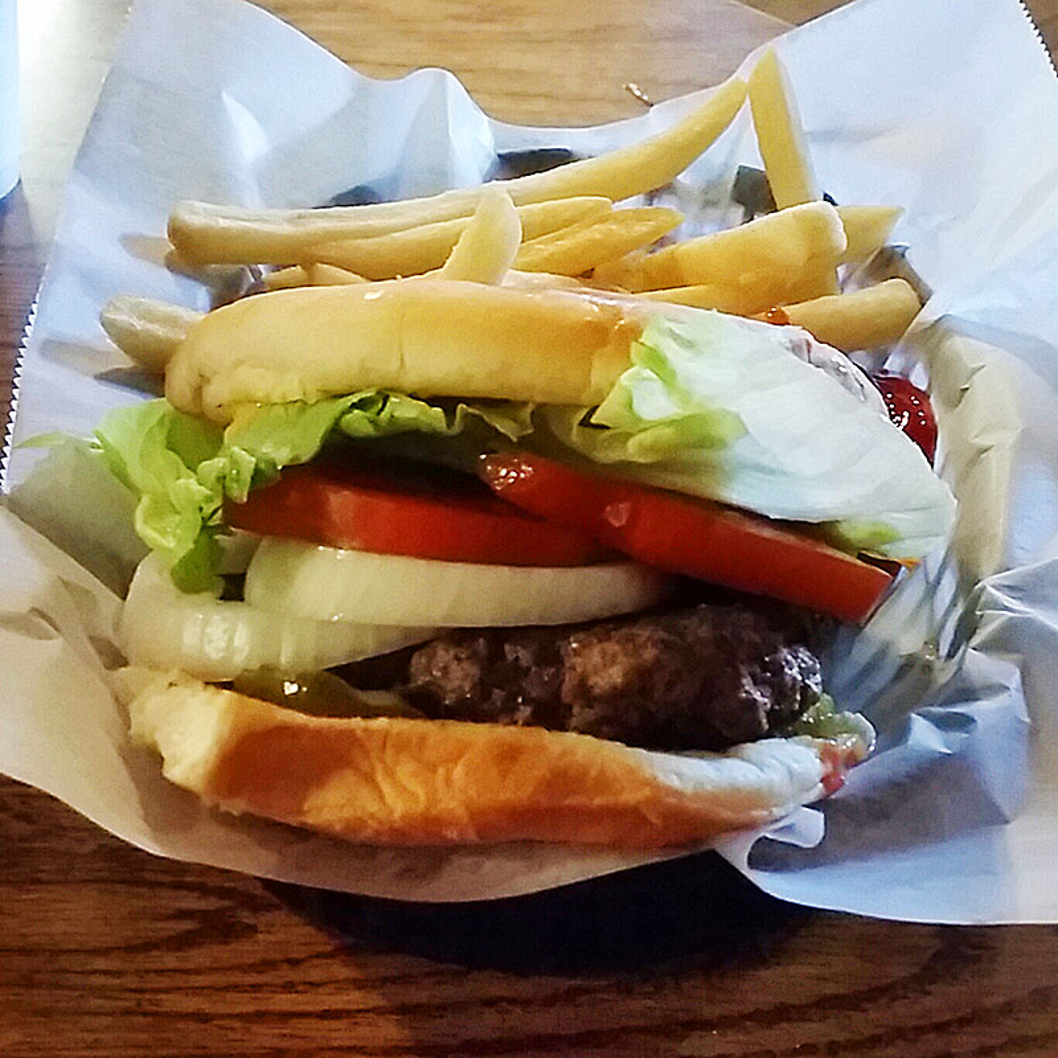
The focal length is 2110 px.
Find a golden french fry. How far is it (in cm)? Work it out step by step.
Location: (388, 217)
Edge pixels: (177, 249), (733, 118)
Apparent size = sqrt((733 - 177)^2 + (249 - 118)^2) = 571 px
Actual size ≈ 11.2 cm
Depth = focal length * actual size / apparent size = 2110 * 11.2 / 571 = 41.4 cm
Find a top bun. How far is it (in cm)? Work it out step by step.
Location: (404, 347)
Edge pixels: (173, 355), (638, 335)
Apparent size = sqrt((638 - 173)^2 + (355 - 335)^2) = 465 px
Actual size ≈ 6.9 cm
Depth = focal length * actual size / apparent size = 2110 * 6.9 / 465 = 31.3 cm
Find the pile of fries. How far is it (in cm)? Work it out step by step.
Location: (578, 236)
Edge pixels: (109, 308), (895, 216)
Apparent size = sqrt((895 - 109)^2 + (308 - 216)^2) = 791 px
Actual size ≈ 15.2 cm
Depth = focal length * actual size / apparent size = 2110 * 15.2 / 791 = 40.5 cm
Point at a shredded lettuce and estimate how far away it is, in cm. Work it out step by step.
Location: (644, 431)
Edge pixels: (102, 451), (902, 438)
Apparent size = sqrt((902 - 102)^2 + (451 - 438)^2) = 800 px
Actual size ≈ 12.0 cm
Depth = focal length * actual size / apparent size = 2110 * 12.0 / 800 = 31.6 cm
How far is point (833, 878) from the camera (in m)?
0.323
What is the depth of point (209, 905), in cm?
32.5
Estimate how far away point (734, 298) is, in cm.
39.7
